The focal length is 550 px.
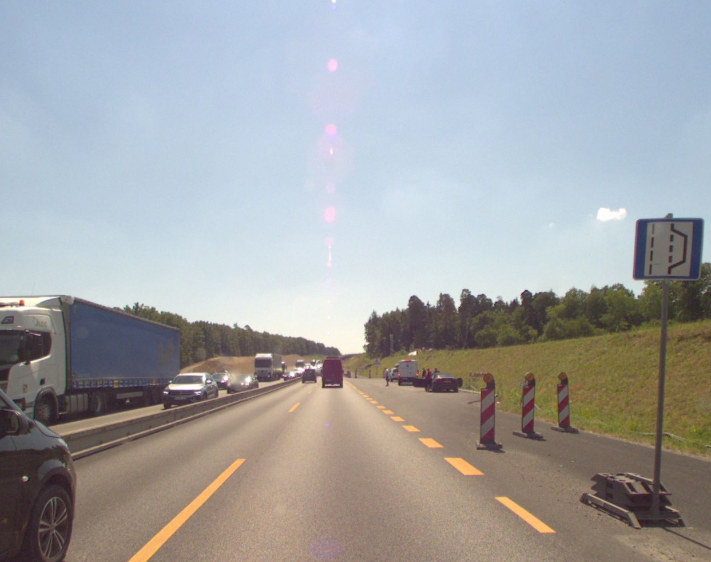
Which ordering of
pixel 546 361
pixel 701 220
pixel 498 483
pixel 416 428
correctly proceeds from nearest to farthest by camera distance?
pixel 701 220, pixel 498 483, pixel 416 428, pixel 546 361

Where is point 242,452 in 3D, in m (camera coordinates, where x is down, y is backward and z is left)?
(3.24, -10.22, 2.20)

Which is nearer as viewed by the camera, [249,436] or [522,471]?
[522,471]

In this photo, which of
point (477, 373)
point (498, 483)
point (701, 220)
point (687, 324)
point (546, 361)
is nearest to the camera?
point (701, 220)

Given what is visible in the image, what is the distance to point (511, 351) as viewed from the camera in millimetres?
46556

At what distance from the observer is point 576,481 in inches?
294

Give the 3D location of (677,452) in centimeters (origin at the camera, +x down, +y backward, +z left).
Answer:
(319, -1041, -603)

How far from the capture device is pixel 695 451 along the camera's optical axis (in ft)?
35.4

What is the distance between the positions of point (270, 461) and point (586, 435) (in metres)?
7.96

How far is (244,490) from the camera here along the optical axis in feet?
22.4

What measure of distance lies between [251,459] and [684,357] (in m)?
17.1

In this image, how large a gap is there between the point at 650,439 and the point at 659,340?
11.7 meters

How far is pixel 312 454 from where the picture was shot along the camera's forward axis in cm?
994

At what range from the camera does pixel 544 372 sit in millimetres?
32038

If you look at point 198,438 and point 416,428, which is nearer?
point 198,438

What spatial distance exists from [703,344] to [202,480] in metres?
19.2

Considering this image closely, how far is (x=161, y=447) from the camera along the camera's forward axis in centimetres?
1109

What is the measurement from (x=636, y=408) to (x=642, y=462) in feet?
32.4

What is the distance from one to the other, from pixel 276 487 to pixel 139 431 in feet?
23.8

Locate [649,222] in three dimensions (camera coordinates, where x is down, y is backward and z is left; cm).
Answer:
(-54, -581, -288)

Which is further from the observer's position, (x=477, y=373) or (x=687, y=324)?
(x=477, y=373)

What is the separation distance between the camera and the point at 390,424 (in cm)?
1541

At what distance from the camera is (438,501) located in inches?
247
